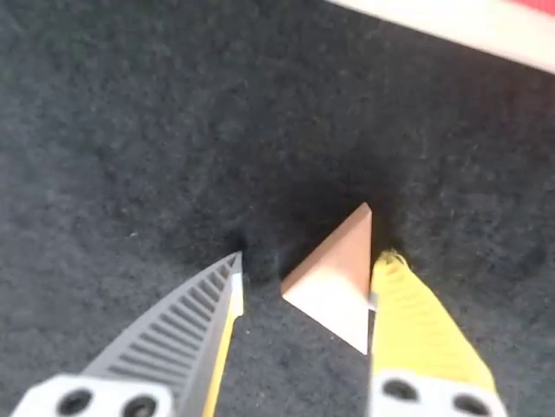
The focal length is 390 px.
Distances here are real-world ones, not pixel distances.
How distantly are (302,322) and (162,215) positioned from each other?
54mm

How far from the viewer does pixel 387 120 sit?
0.099m

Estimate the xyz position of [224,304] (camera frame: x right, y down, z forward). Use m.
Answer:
(-0.011, 0.026, 0.103)

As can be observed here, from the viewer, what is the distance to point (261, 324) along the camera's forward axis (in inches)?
4.87

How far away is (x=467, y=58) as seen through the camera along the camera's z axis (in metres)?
0.093

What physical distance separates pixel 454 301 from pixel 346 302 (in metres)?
0.034

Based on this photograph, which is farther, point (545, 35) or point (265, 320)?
point (265, 320)

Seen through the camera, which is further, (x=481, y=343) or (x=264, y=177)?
(x=481, y=343)

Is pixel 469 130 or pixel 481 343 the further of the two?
pixel 481 343

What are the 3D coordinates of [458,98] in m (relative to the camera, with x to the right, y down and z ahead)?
(0.046, -0.026, 0.097)

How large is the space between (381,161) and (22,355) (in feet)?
0.442

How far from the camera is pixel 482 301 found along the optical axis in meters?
0.120

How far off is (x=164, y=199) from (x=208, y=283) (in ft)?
0.086

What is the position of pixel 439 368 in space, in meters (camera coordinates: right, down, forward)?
(0.035, 0.033, 0.080)

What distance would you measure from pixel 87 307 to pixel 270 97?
8.8cm

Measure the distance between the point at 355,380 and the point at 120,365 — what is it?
0.084 meters

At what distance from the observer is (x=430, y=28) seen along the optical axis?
9.1cm

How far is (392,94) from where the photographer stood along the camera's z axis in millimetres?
97

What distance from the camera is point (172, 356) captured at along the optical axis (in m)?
0.084

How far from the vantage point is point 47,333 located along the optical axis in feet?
0.431

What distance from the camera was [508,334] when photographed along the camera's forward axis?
0.413 feet
